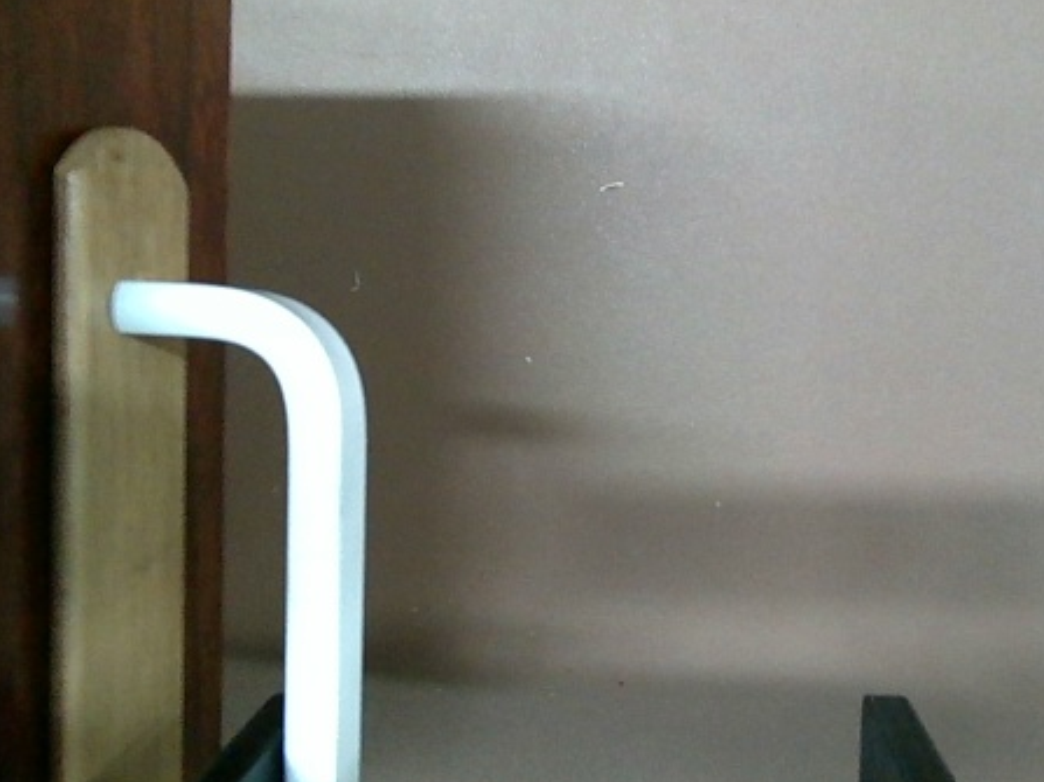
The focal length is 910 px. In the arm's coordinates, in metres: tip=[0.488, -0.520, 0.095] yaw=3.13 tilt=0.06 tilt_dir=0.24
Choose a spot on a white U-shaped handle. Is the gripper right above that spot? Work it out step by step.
White U-shaped handle: at (281, 330)
Going straight down, the gripper lands at: (640, 549)
Offset right in the image ≈ -0.039 m
Offset up in the image ≈ 0.073 m
Image right, in the arm's axes = (cos(yaw), sin(yaw)) = (cos(3.13), sin(3.13)) = (-1.000, 0.012)
Image up, in the arm's axes = (-sin(yaw), cos(yaw)) = (-0.012, -1.000)
Move = offset right · image right + offset up · image up = -0.039 · (-1.000, 0.012) + 0.073 · (-0.012, -1.000) = (0.038, -0.073) m
Goal = tip + move = (0.488, -0.520) + (0.038, -0.073) = (0.526, -0.593) m
Length of the move = √(0.038² + (-0.073)²) = 0.082 m
Lined up (within 0.02 m)? 0.082 ≥ 0.02, so no
